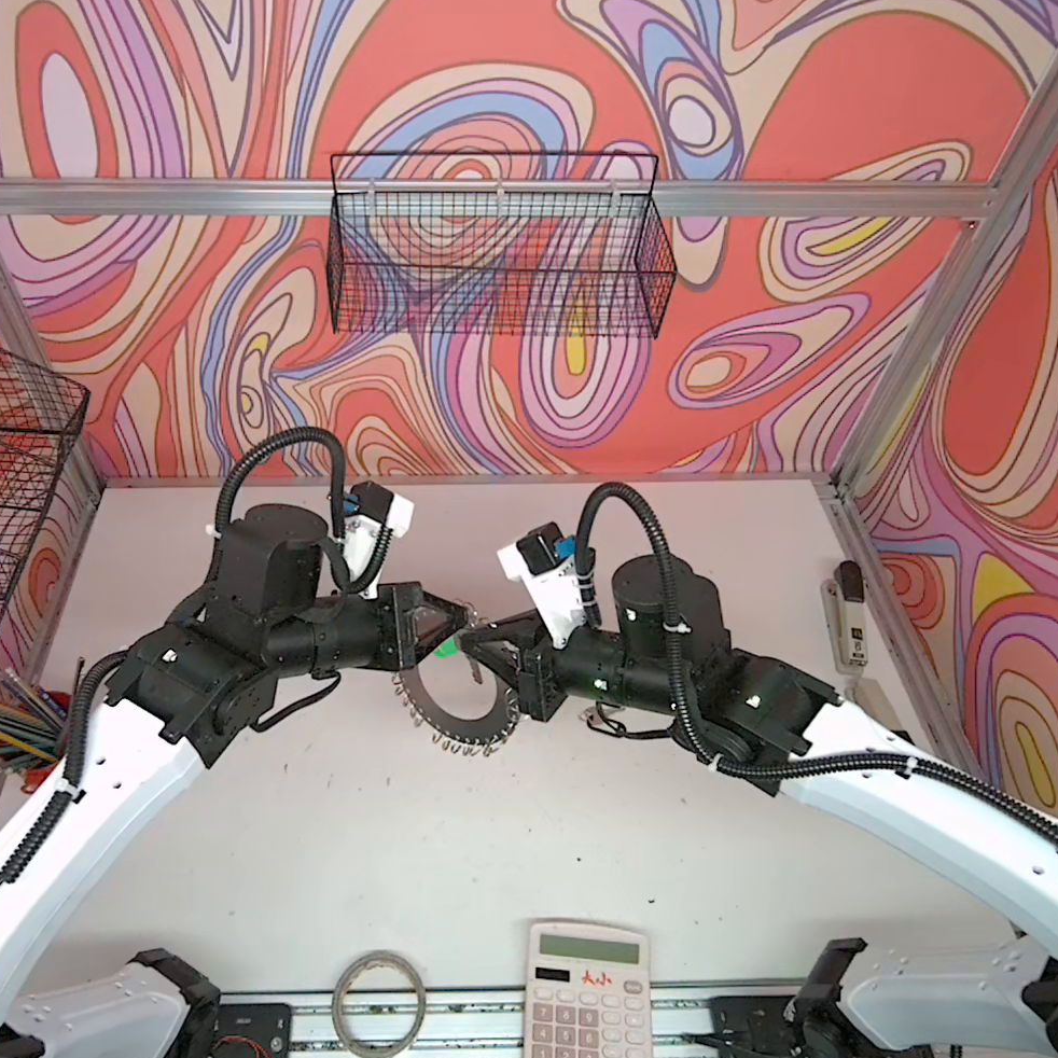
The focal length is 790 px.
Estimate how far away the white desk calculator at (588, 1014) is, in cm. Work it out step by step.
Actual span ≈ 12.2 cm
Endpoints: (523, 1014), (652, 1014)
Apparent span = 652 − 523 = 129 px
Depth = focal length × actual span ÷ apparent span = 790 × 12.2 ÷ 129 = 74.7 cm
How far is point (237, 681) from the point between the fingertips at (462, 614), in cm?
23.6
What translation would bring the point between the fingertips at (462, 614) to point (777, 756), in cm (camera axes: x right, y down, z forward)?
19.9, 8.0, -16.9
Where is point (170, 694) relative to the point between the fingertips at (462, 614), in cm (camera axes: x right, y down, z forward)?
-18.3, 3.4, -20.0
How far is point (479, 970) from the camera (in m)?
0.787
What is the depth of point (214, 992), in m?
0.669
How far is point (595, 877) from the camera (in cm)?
85.4
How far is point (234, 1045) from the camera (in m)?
0.738
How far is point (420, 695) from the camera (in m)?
0.758
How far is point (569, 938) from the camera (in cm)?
77.6
